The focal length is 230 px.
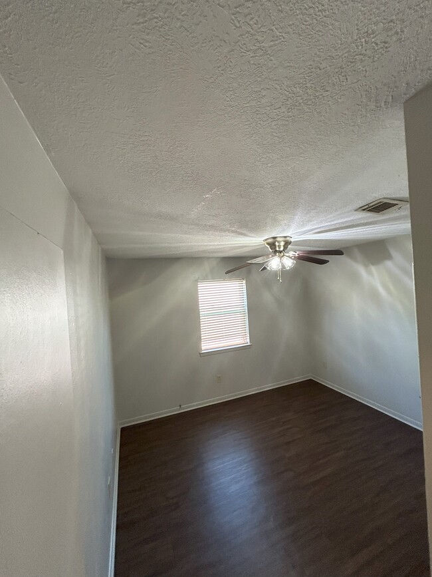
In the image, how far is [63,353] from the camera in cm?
83

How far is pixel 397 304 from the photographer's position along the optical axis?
3.06 metres

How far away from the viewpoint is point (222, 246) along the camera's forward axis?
2.79 metres

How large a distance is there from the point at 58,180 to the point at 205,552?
2510mm

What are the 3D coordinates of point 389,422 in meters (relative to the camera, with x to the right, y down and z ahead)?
(2.26, 1.74, 3.05)

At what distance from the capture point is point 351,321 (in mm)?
3703

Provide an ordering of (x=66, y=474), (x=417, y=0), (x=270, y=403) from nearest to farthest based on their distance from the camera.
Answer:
(x=417, y=0)
(x=66, y=474)
(x=270, y=403)

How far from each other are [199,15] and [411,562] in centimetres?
290

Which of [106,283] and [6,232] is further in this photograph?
[106,283]

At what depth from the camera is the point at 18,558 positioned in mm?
448

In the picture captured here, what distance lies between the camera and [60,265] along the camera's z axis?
2.91ft

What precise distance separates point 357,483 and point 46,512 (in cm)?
266

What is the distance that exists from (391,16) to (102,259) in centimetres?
268

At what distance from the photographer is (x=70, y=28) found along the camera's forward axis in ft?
1.33

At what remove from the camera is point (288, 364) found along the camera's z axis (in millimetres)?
4332

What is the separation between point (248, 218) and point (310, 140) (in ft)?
2.89

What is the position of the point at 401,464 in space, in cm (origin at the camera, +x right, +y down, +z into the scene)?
(187, 178, 237)

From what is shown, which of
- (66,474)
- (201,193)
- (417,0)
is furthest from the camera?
(201,193)

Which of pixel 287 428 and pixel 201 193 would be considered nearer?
pixel 201 193

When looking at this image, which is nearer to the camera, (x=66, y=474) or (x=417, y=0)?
(x=417, y=0)

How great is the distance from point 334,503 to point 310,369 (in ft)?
8.79

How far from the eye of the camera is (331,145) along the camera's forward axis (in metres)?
0.84

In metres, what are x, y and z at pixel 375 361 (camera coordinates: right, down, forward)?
(2.32, 1.06, 3.39)
